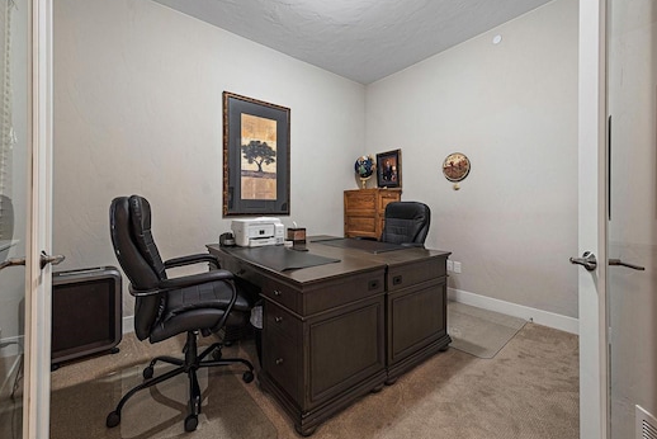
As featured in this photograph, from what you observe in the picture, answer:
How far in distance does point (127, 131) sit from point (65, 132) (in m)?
0.40

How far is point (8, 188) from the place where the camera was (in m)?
0.96

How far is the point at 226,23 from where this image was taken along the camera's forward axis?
9.30 feet

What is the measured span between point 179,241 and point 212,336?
0.96 meters

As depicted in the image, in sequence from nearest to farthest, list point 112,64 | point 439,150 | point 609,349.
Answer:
point 609,349 → point 112,64 → point 439,150

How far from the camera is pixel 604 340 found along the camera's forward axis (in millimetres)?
892

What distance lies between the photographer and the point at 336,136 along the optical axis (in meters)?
3.94

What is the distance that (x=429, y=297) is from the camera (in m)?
2.02

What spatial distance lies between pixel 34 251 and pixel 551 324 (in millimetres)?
3531

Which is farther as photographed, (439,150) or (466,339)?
(439,150)

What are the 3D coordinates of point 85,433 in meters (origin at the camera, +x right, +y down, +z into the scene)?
(-1.21, 1.07, 1.51)

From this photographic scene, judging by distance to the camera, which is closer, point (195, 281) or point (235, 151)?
point (195, 281)

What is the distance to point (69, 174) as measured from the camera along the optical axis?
2.33m

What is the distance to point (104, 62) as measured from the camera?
2418mm

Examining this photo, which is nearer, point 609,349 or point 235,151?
point 609,349

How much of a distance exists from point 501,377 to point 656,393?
1.15 m

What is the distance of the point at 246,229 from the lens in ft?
8.03

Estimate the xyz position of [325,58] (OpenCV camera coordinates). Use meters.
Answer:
(-0.02, -2.05, 3.48)

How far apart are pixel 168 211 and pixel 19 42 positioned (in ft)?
6.34

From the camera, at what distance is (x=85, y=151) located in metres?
2.38

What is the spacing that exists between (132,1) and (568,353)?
183 inches

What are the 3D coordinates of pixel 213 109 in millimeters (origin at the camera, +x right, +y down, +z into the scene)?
(-1172, -1146, 2920)

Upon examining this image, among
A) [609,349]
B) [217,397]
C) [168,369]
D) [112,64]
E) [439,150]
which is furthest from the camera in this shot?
[439,150]
